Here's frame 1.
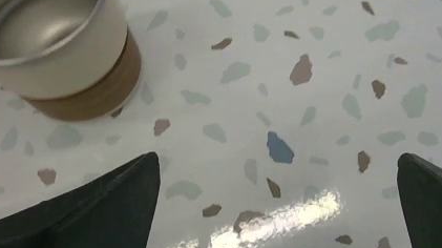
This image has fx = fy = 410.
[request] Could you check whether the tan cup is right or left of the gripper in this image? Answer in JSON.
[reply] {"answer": "left"}
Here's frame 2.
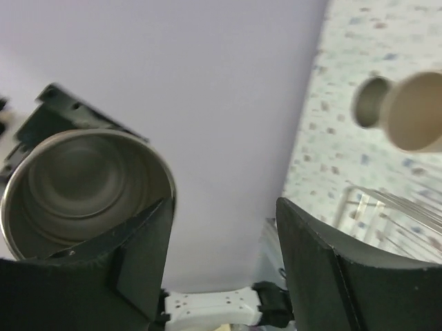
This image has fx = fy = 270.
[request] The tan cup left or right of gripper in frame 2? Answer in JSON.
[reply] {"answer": "right"}
